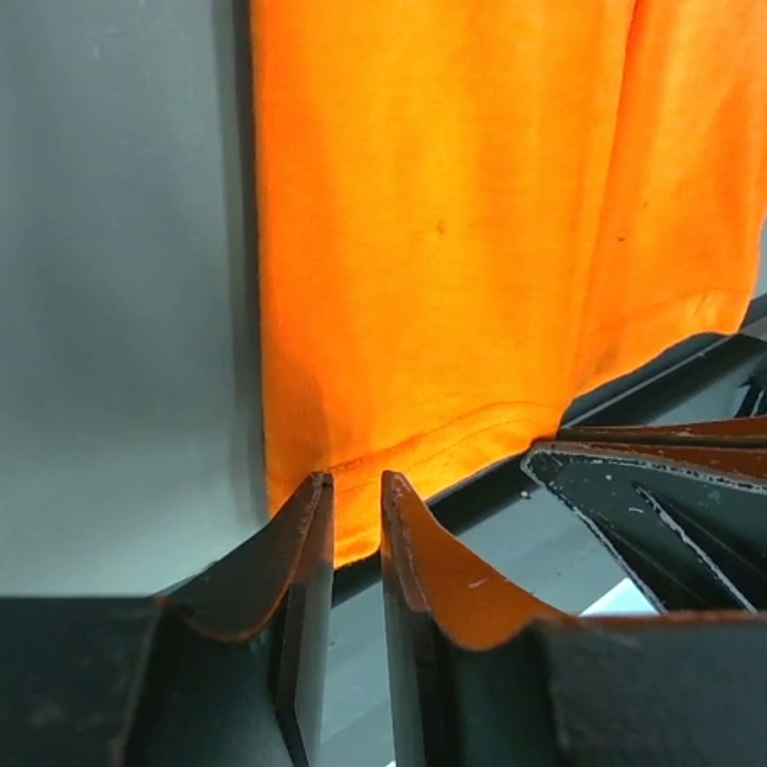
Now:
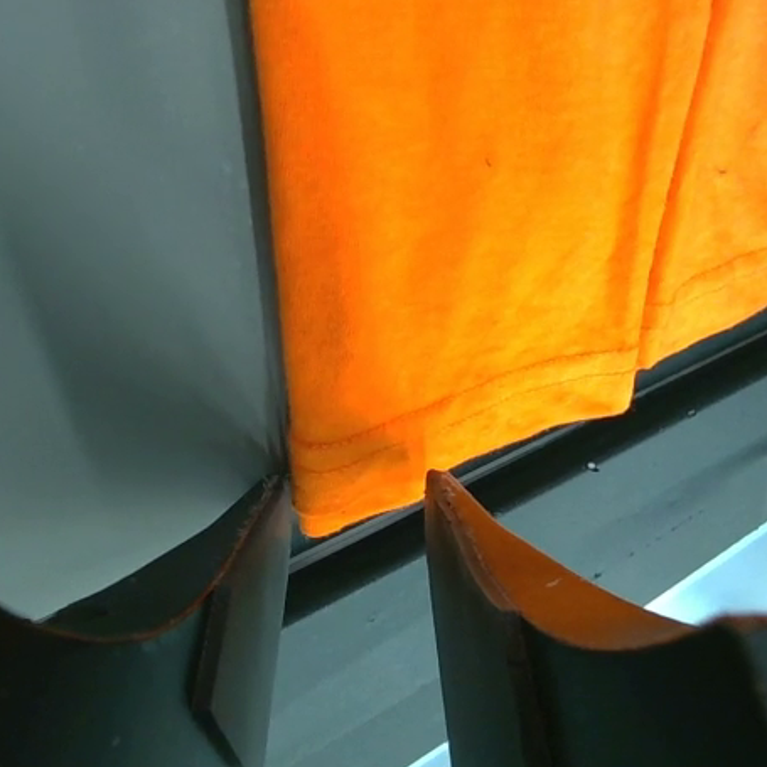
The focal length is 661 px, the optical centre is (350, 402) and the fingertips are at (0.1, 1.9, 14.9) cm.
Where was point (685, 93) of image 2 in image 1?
[601, 183]
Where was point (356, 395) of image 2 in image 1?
[334, 434]
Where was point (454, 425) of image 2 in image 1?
[422, 463]
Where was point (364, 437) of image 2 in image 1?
[341, 471]
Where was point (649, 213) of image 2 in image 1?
[578, 284]
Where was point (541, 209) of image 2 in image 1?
[489, 272]
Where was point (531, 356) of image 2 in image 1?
[481, 400]
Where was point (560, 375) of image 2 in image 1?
[501, 417]
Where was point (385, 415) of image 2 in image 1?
[360, 452]
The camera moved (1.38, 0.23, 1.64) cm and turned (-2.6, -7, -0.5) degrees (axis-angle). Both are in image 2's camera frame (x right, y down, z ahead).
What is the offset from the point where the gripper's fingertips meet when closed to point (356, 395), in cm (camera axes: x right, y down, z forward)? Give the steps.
In image 1: (334, 434)
Lens distortion: small
Corrected for the turn = (334, 434) rotated by (2.6, 7, 0.5) degrees = (415, 404)
Parallax in x = 415 − 356 = 59 px
Pixels from centre = 415 − 350 = 65 px
Depth = (focal length × move right − pixels from centre × move ahead) / parallax = (661 × 1.38 − 65 × 1.64) / 59 = (912.18 − 106.6) / 59 = 805.58 / 59 = 13.7 cm
Right of the camera = (x − centre x) × depth / focal length = (356 − 350) × 13.7 / 661 = 0.1 cm
Down from the camera = (y − centre y) × depth / focal length = (395 − 402) × 13.7 / 661 = -0.1 cm
Offset = (right, down, depth) − fingertips = (0.1, -0.1, 13.7) − (0.1, 1.9, 14.9) = (0.0, -2.0, -1.2) cm
Would closing now pinch that exact spot? no
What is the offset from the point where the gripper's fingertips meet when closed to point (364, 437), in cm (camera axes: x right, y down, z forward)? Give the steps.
In image 1: (341, 471)
Lens distortion: small
Corrected for the turn = (341, 471) rotated by (2.6, 7, 0.5) degrees = (421, 441)
Parallax in x = 421 − 364 = 57 px
Pixels from centre = 421 − 350 = 71 px
Depth = (focal length × move right − pixels from centre × move ahead) / parallax = (661 × 1.38 − 71 × 1.64) / 57 = (912.18 − 116.44) / 57 = 795.74 / 57 = 14.0 cm
Right of the camera = (x − centre x) × depth / focal length = (364 − 350) × 14.0 / 661 = 0.3 cm
Down from the camera = (y − centre y) × depth / focal length = (437 − 402) × 14.0 / 661 = 0.7 cm
Offset = (right, down, depth) − fingertips = (0.3, 0.7, 14.0) − (0.1, 1.9, 14.9) = (0.2, -1.2, -0.9) cm
Would closing now pinch that exact spot? maybe
